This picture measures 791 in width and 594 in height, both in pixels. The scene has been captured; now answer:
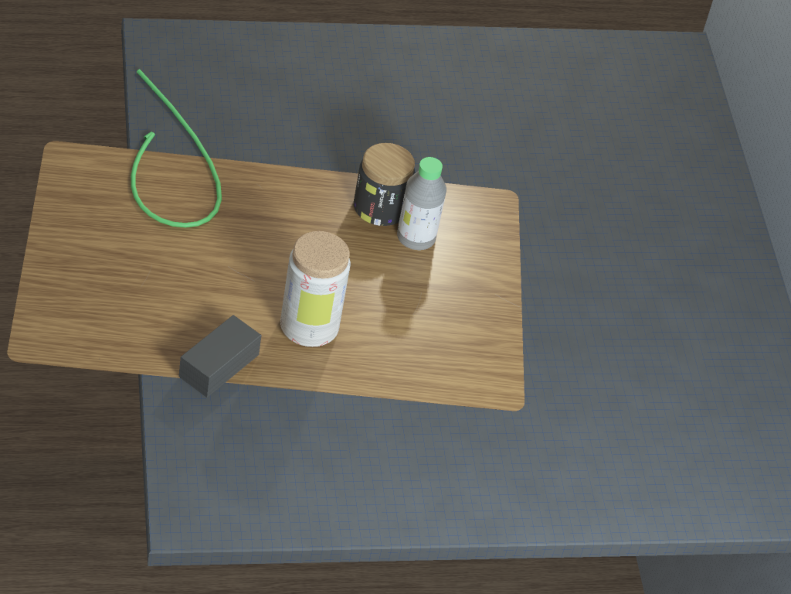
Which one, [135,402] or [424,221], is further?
[135,402]

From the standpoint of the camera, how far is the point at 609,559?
3665mm

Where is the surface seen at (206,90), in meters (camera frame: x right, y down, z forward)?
(-0.270, -0.294, 3.075)

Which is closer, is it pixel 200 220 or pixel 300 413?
pixel 300 413

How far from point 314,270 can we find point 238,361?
15.8 cm

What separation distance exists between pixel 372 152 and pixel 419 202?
103mm

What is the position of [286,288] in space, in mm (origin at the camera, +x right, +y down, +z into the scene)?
(-139, -11, 2738)

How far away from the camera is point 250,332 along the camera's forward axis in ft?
8.96

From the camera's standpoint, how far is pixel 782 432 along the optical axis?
279.5 centimetres

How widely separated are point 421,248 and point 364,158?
0.476ft

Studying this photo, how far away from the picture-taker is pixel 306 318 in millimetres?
2736

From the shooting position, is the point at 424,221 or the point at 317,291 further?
the point at 424,221

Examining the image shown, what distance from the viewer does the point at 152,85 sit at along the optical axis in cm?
305.8

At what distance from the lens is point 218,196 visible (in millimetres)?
2931

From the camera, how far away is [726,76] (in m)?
3.22

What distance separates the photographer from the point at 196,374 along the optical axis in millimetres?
2690

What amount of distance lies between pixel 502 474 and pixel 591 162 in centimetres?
59.3

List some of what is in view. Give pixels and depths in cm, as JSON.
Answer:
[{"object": "block", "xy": [219, 356], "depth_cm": 269.9}]
